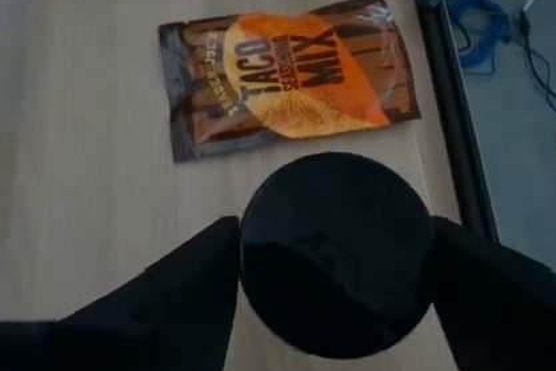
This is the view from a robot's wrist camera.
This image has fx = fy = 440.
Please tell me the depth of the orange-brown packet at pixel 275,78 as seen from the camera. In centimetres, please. Roughly 21.7 centimetres.
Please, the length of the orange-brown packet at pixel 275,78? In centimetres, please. Roughly 12.4 centimetres.
